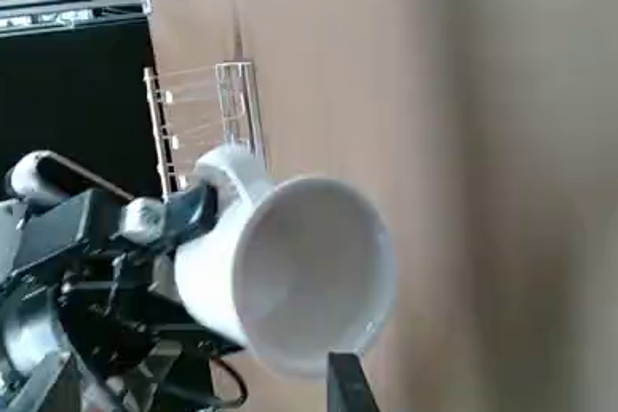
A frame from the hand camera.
The white cup — depth?
A) 5.6 in
B) 24.3 in
C) 11.7 in
D) 50.5 in
C
Looking at the white cup, how wide is it?
A) 6.5 in
B) 4.0 in
B
